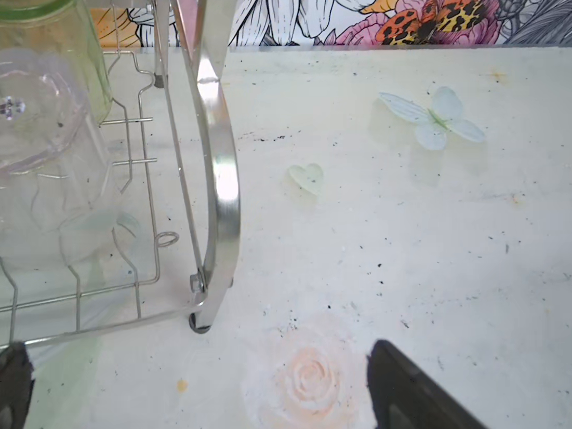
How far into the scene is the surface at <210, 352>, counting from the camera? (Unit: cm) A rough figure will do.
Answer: approx. 25 centimeters
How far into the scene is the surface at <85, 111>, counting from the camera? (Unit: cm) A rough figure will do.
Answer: approx. 14 centimeters
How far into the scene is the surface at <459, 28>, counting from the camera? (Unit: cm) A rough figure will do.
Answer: approx. 54 centimeters
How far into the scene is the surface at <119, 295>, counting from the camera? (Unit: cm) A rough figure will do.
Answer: approx. 24 centimeters
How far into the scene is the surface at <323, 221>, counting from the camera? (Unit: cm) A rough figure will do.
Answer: approx. 33 centimeters
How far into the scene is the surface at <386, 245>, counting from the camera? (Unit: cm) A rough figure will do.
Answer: approx. 33 centimeters
